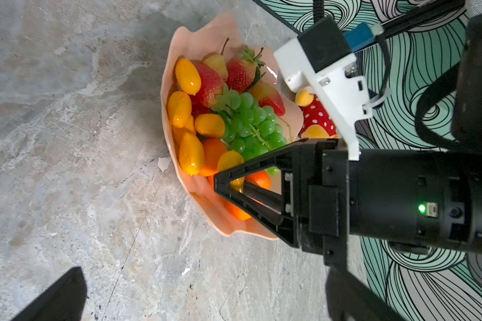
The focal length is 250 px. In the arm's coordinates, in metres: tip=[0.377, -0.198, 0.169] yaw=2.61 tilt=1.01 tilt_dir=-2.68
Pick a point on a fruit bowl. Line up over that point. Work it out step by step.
Fruit bowl: at (191, 44)
Spot straight below the gripper: (75, 249)
Gap right in the image ≈ 0.078 m
Gap up in the image ≈ 0.198 m
Image right, in the arm's axes = (cos(yaw), sin(yaw)) = (cos(2.61), sin(2.61)) = (-0.862, 0.507)
Image up, in the arm's axes = (-sin(yaw), cos(yaw)) = (-0.507, -0.862)
Move = gap right * image right + gap up * image up = 0.078 * (-0.862, 0.507) + 0.198 * (-0.507, -0.862) = (-0.168, -0.131) m
Goal = tip + move = (0.377, -0.198) + (-0.168, -0.131) = (0.209, -0.329) m
Length of the move = sqrt((-0.168)^2 + (-0.131)^2) = 0.213 m
Already lined up (within 0.02 m)? 0.213 >= 0.02, so no
